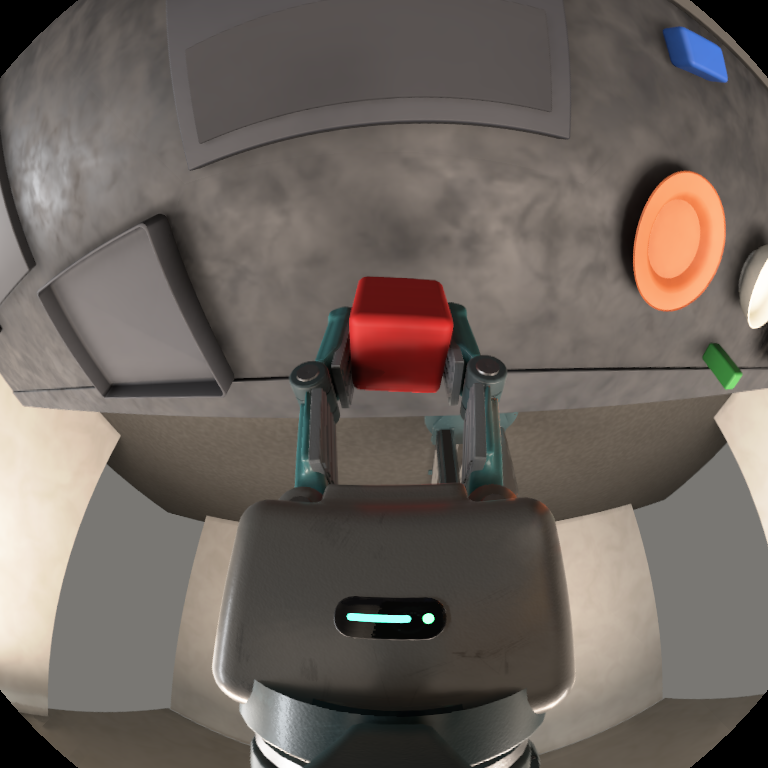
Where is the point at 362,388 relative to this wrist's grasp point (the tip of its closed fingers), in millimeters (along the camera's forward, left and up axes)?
(-11, 16, -21)

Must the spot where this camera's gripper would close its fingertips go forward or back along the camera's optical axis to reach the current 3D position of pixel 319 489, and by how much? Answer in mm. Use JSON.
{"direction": "back", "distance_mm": 54}

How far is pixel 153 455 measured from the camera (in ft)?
7.682

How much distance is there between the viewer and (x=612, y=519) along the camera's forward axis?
3.004 meters

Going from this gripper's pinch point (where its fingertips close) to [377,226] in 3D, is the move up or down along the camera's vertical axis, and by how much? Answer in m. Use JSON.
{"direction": "up", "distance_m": 0.085}

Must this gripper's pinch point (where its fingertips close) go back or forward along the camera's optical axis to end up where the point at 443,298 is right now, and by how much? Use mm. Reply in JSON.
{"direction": "back", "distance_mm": 23}

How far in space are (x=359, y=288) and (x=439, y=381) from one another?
0.165 feet

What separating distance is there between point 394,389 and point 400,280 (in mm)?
47

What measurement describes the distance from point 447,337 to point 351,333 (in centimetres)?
3.5

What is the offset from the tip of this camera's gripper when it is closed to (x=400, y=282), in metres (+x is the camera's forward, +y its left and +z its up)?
(-0.015, 0.000, 0.024)

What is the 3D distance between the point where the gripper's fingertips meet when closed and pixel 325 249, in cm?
10.3

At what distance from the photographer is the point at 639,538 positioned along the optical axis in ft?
8.787

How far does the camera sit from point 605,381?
258 mm

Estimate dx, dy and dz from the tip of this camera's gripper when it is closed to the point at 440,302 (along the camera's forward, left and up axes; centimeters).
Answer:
(-2.6, -1.5, 1.2)

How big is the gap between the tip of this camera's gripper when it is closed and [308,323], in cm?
12.4

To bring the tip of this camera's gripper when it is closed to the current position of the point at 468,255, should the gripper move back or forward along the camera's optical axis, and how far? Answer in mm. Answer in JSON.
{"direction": "forward", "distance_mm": 52}

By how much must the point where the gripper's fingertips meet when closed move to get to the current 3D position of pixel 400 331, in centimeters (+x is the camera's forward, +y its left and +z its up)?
(-3.2, 0.1, -0.1)

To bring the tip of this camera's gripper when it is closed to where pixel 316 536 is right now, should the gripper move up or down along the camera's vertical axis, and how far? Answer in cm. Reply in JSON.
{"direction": "down", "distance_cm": 4.9}

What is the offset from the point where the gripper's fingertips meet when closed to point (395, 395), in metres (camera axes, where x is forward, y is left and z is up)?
(0.148, -0.004, -0.030)

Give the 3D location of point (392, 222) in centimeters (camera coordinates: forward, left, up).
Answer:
(17.4, -0.6, 10.6)
